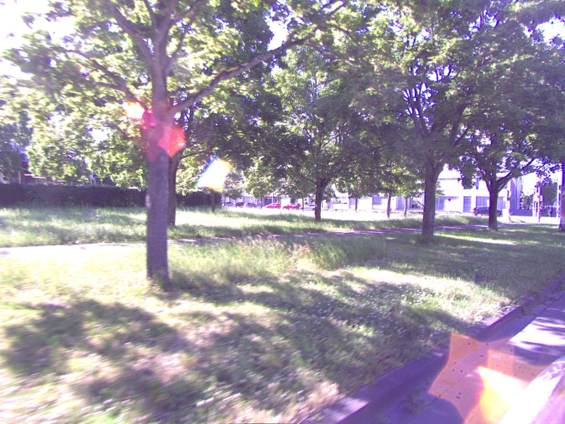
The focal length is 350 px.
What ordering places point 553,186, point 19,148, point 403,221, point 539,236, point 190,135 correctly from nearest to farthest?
1. point 190,135
2. point 539,236
3. point 403,221
4. point 19,148
5. point 553,186

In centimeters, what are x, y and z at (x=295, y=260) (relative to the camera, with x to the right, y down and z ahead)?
(28, 102, 760)

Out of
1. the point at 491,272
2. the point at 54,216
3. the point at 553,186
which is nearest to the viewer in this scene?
the point at 491,272

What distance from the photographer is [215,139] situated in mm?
11180

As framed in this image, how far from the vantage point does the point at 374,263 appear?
781cm

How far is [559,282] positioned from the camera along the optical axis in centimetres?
710

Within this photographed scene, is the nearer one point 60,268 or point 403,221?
point 60,268

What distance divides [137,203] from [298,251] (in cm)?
2874

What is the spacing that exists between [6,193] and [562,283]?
30.4 m

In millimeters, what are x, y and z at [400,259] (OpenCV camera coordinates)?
(2752, 1074, 8378)

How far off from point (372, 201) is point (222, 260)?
75.5 meters

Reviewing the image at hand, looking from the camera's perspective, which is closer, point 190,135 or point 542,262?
point 542,262

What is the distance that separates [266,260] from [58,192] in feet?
86.9

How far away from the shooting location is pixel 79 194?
2819 centimetres

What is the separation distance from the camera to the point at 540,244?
12.3 meters

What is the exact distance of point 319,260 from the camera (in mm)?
7534

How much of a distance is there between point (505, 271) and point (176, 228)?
12.2m

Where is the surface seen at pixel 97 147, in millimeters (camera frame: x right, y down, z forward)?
(-7794, -2617, 14350)

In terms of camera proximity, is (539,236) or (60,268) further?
(539,236)

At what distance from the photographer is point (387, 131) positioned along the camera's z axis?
11.1 meters

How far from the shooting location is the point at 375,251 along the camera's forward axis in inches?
347

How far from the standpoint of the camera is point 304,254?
25.5 ft

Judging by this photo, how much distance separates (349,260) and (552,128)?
6.29 m
